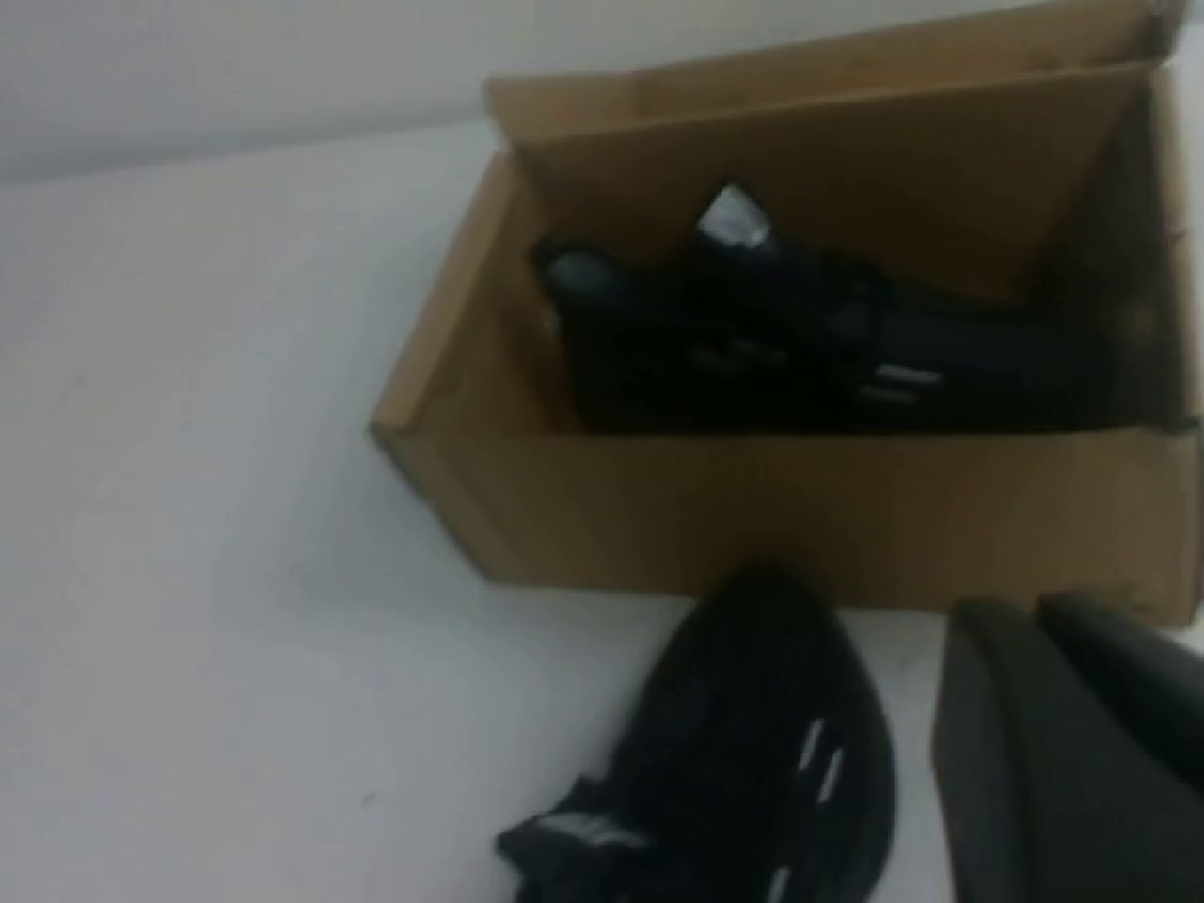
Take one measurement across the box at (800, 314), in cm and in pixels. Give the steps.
True span ≈ 32.0 cm
Edge pixels: (422, 314), (1189, 314)
Apparent span = 1189 - 422 = 767 px
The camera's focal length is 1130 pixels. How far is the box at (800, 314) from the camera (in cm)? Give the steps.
Distance from the camera = focal length * true span / apparent span = 1130 * 32.0 / 767 = 47.1 cm
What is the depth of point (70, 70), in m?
0.965
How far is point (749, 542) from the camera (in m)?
0.480
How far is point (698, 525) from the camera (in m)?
0.480
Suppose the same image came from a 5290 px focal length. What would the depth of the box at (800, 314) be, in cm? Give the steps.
Distance from the camera = focal length * true span / apparent span = 5290 * 32.0 / 767 = 220.7 cm
